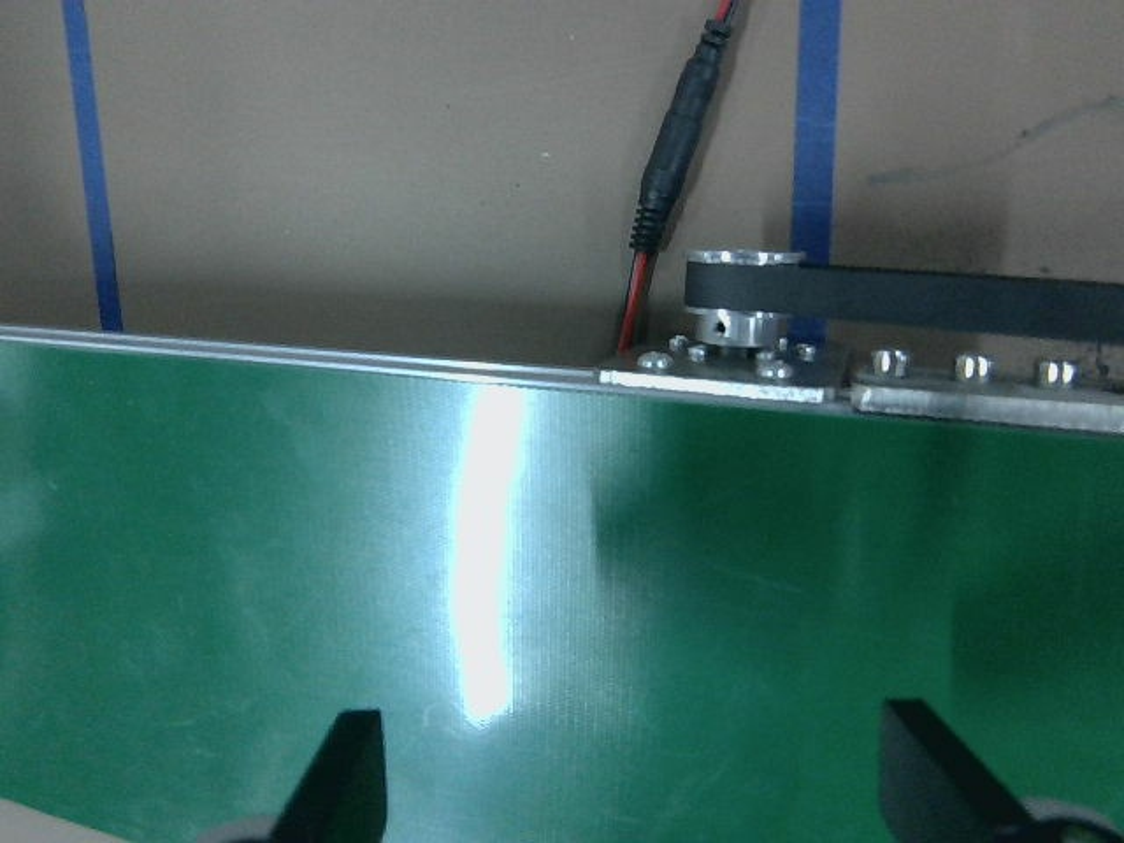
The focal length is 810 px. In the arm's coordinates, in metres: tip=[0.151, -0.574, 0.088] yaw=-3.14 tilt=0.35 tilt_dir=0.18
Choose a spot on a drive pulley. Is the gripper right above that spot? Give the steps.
Drive pulley: at (738, 324)
Where the gripper would land: (652, 674)
Error right in the picture ≈ 0.014 m
Error up in the picture ≈ 0.076 m
Picture right, in the arm's axes = (cos(yaw), sin(yaw)) = (cos(-3.14), sin(-3.14)) = (-1.000, -0.002)
Picture up, in the arm's axes = (-sin(yaw), cos(yaw)) = (0.002, -1.000)
Move = error right * picture right + error up * picture up = 0.014 * (-1.000, -0.002) + 0.076 * (0.002, -1.000) = (-0.014, -0.076) m
New position = tip + move = (0.151, -0.574) + (-0.014, -0.076) = (0.137, -0.650) m
Distance to move = sqrt((-0.014)^2 + (-0.076)^2) = 0.077 m
Lined up (within 0.02 m)? 0.077 >= 0.02, so no
